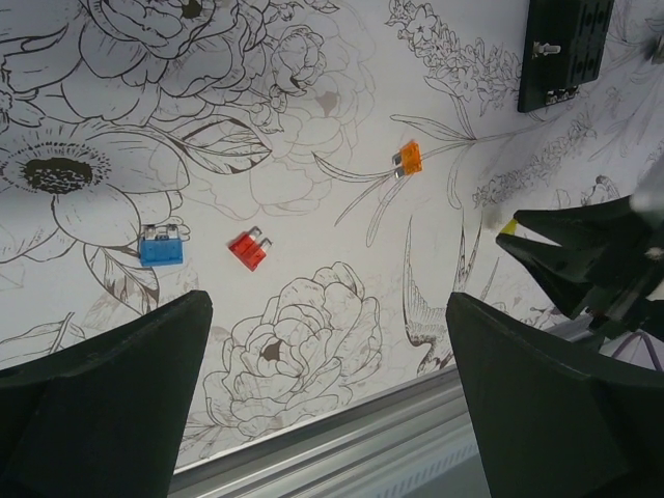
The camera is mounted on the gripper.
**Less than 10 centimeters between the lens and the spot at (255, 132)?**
No

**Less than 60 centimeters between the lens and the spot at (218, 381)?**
Yes

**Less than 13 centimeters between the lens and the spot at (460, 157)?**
No

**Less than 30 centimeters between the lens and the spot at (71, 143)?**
Yes

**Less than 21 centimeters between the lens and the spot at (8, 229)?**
Yes

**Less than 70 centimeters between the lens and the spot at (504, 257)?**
Yes

